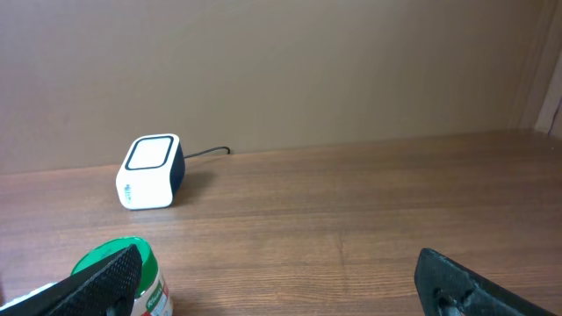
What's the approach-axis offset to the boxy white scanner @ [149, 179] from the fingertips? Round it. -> 0.32m.
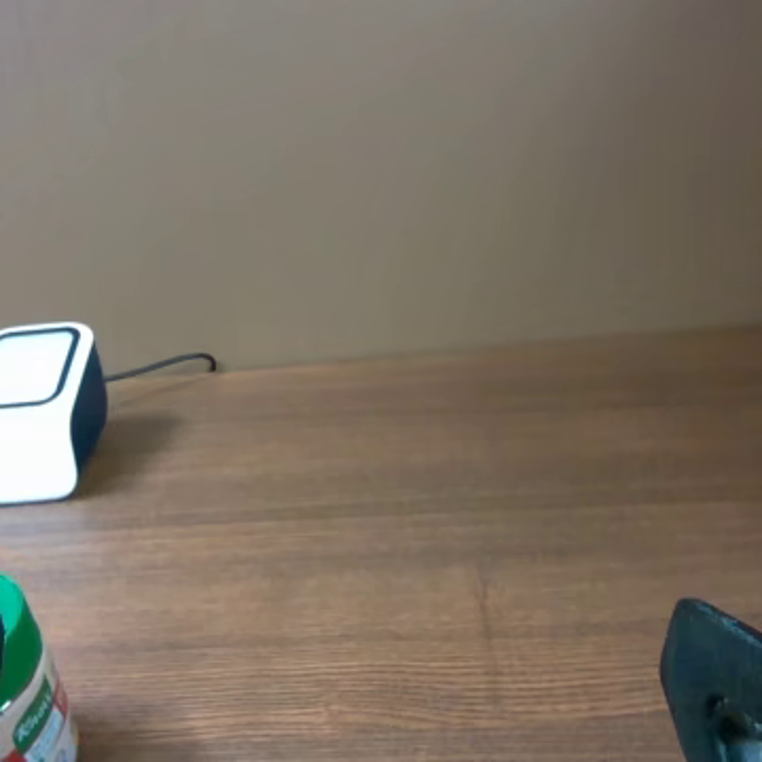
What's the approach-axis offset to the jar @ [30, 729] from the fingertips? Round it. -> 0.10m.
